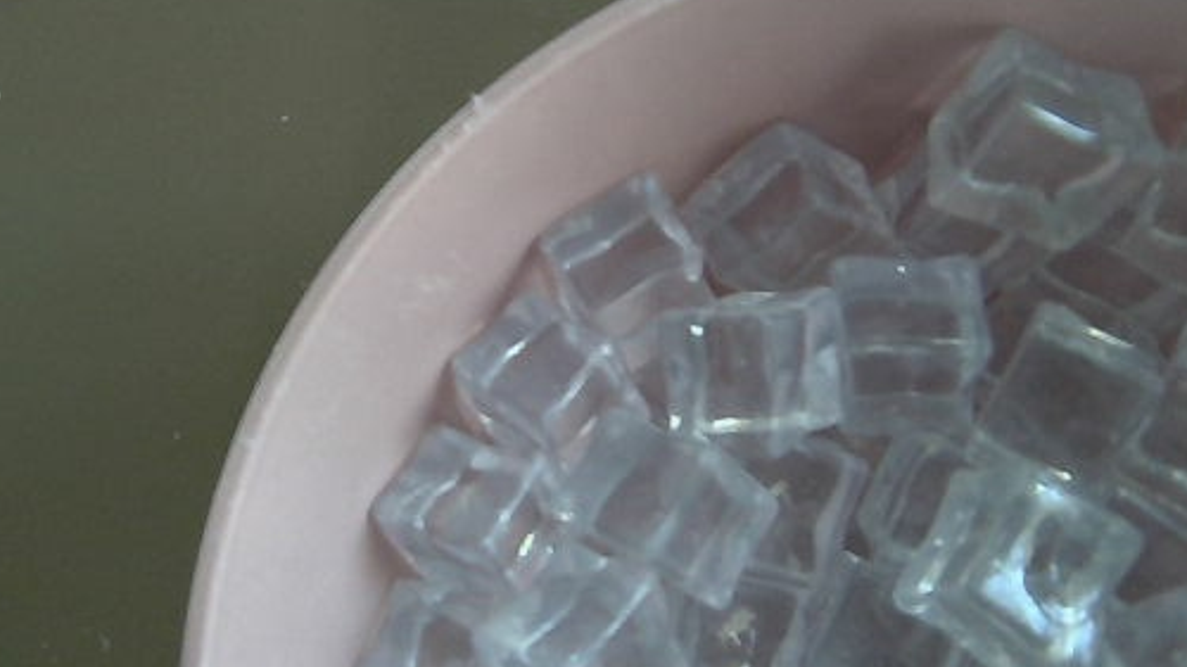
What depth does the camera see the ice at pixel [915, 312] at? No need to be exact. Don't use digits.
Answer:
Seventeen centimetres.
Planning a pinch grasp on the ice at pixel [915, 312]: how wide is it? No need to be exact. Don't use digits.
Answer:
Two centimetres.
